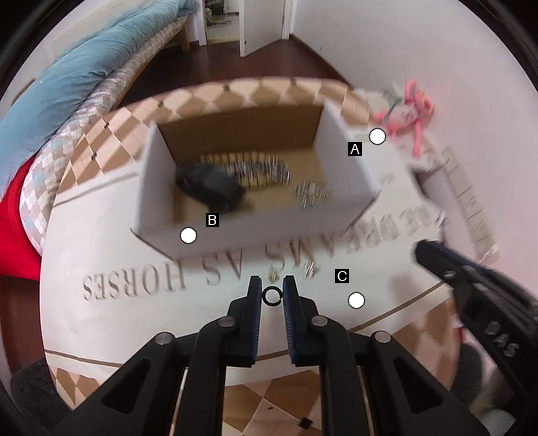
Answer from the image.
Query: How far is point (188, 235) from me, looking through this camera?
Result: 13.6 cm
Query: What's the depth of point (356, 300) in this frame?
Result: 17.7 cm
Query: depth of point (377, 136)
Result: 26.8 cm
